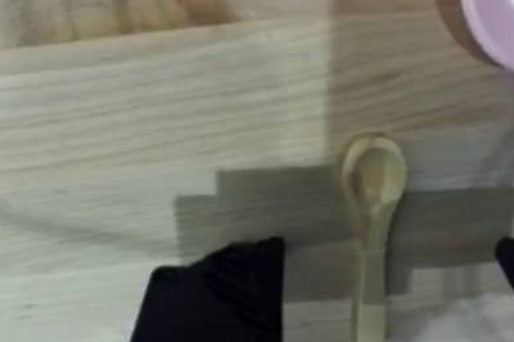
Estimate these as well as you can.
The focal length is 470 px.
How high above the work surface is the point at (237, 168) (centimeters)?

0

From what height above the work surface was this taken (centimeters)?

17

